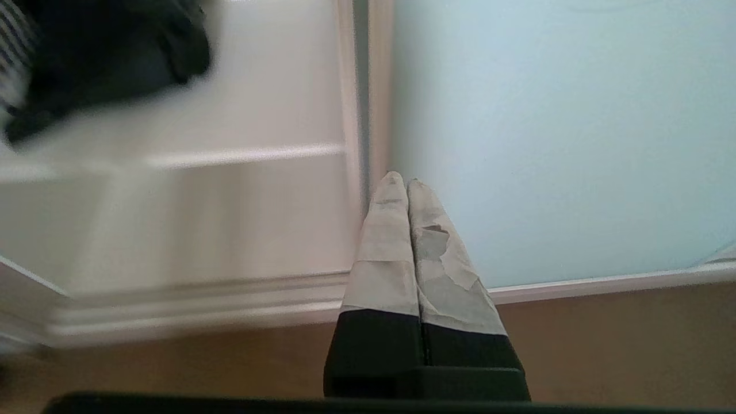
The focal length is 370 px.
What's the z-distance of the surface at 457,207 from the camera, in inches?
25.1
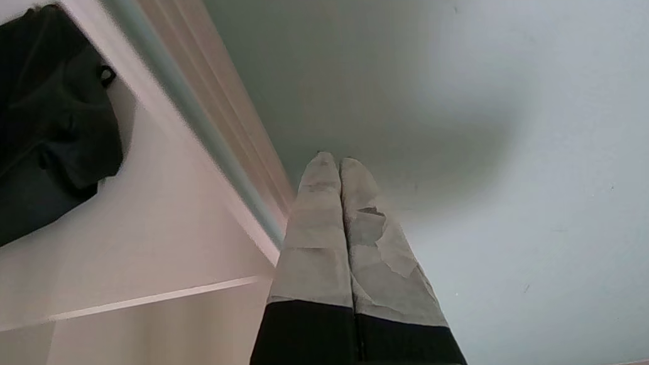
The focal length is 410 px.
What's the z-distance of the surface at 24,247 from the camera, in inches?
19.7
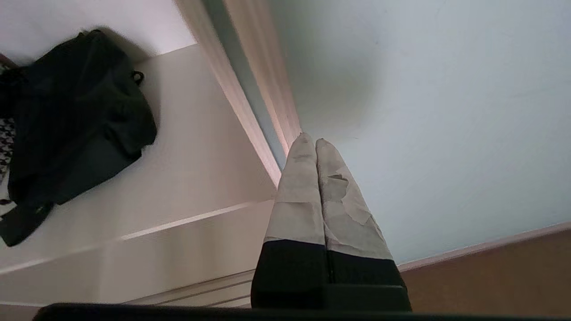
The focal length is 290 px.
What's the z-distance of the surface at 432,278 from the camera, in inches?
34.1
